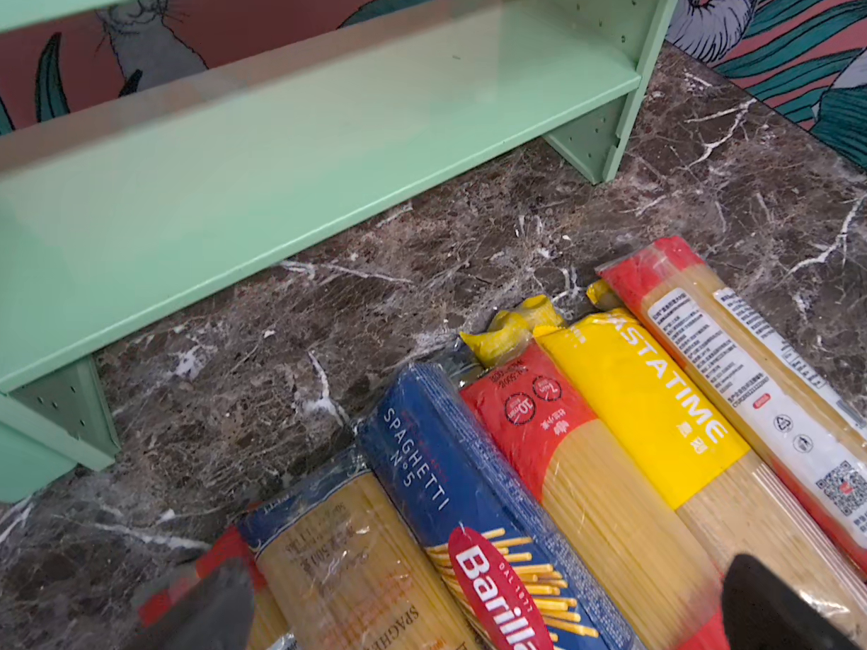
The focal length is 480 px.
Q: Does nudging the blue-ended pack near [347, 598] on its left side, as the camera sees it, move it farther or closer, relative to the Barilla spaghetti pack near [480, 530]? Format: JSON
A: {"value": "closer"}
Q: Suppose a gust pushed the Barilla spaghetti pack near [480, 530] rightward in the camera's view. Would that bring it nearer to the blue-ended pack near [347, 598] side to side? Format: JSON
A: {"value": "no"}
